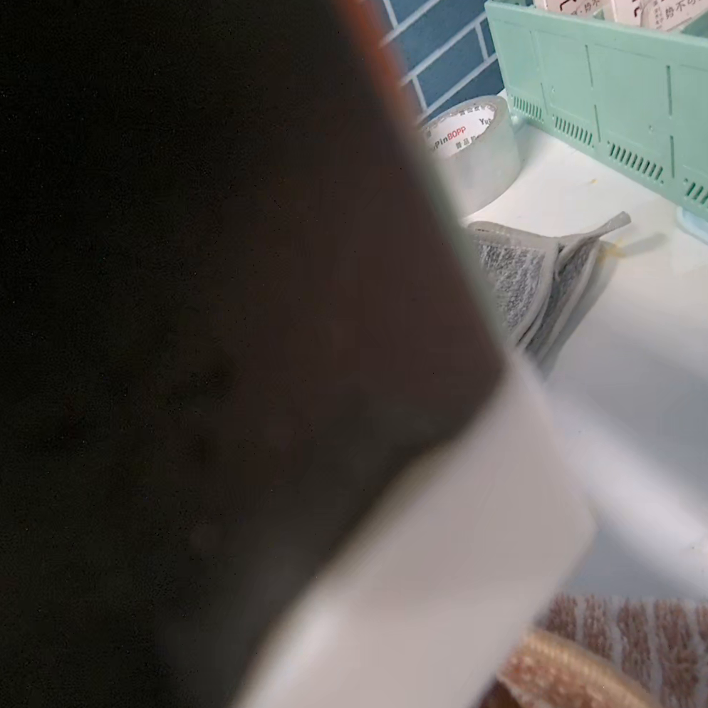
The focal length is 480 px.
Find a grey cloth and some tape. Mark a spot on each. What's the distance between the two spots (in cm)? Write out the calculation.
Grey cloth: pixel (536, 270), depth ≈ 28.9 cm
Tape: pixel (470, 136), depth ≈ 38.4 cm
Difference across the image ≈ 13.1 cm
Depth difference = 38.4 - 28.9 = 9.5 cm
Total distance = sqrt(difference across the image^2 + depth difference^2) = sqrt(13.1^2 + 9.5^2) = 16.2 cm
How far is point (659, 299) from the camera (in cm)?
26.1
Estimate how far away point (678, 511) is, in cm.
19.7
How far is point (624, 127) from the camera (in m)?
0.310
